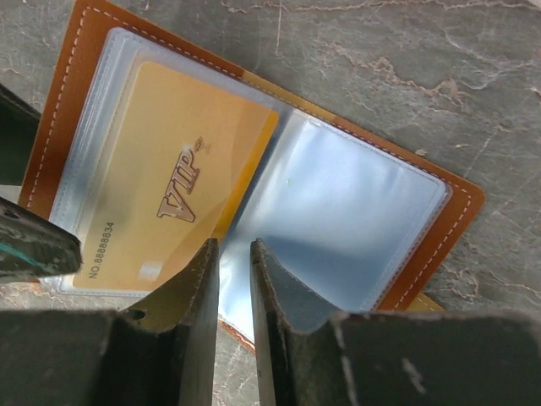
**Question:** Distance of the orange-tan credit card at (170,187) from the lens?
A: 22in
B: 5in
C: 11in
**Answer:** B

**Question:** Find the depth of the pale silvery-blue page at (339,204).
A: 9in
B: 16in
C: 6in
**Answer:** C

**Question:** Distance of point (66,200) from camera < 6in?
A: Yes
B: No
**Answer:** A

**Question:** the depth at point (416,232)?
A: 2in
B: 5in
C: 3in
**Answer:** B

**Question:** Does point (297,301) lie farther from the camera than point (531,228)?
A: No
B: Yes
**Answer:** A

